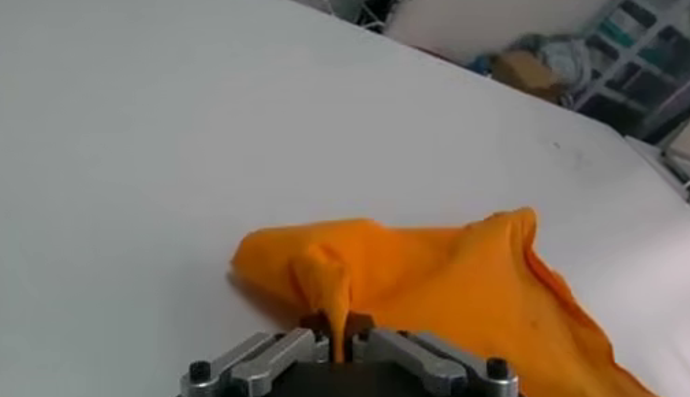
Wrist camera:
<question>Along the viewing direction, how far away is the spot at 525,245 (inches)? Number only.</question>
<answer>14.7</answer>
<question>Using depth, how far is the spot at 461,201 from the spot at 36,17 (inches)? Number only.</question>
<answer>14.3</answer>
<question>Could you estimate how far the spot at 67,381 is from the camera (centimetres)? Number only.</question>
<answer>16.1</answer>
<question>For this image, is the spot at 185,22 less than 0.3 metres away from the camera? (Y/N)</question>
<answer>N.</answer>
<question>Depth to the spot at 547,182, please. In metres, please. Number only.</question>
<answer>0.560</answer>
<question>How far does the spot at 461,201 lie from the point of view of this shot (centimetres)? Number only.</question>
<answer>41.7</answer>
